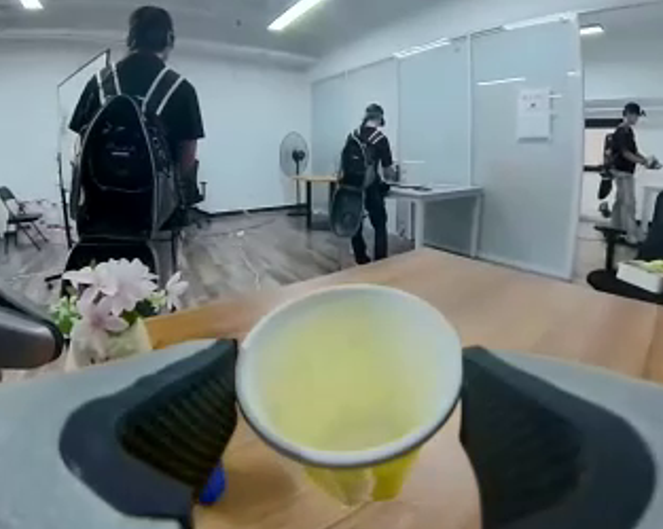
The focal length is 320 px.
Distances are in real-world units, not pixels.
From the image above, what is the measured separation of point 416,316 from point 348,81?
5.319 metres

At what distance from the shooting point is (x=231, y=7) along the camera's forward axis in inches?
159.31

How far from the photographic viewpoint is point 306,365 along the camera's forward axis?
0.115 metres

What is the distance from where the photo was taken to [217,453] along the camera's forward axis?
0.291 ft

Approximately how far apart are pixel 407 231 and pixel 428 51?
92.76 inches

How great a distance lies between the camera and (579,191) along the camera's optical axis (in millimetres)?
2376

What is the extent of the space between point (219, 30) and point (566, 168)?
5286 millimetres

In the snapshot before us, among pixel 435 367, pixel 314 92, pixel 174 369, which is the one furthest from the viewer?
pixel 314 92

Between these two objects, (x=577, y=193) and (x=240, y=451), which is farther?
(x=577, y=193)

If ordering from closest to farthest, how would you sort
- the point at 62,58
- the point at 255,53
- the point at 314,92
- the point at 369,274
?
the point at 369,274 → the point at 62,58 → the point at 255,53 → the point at 314,92

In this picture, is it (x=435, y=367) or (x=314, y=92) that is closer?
(x=435, y=367)

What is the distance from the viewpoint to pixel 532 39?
2249 mm

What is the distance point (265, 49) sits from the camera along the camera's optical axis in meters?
4.592

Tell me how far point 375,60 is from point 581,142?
305.1 cm

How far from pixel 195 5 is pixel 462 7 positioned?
4089 mm

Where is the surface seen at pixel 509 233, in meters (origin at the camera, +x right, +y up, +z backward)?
(1.828, 0.257, -3.030)

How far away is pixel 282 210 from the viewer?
5.809 meters

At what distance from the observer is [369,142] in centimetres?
262.1

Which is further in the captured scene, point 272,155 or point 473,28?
point 272,155

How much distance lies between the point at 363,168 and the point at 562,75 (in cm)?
208.3

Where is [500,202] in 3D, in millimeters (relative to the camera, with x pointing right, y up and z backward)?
(1759, 591, -3021)

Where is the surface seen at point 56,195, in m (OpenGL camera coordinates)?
(-3.858, 0.756, -3.626)

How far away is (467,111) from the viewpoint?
306.3cm
